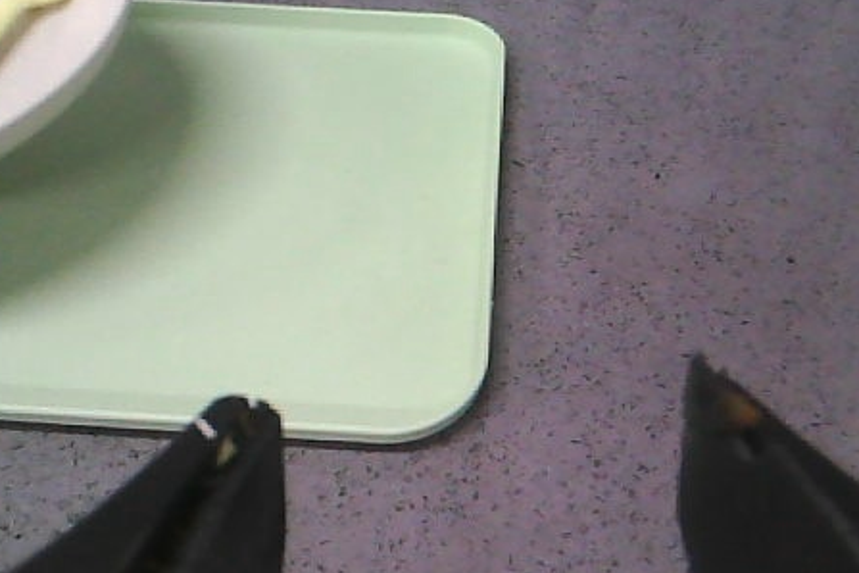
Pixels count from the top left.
I'd like the distance from the camera to the light-green tray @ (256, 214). Report lengths in millimetres.

406 millimetres.

Exercise: find the lateral displacement from the fingertips to the light-green tray. Report lengths in millimetres.

91 millimetres left.

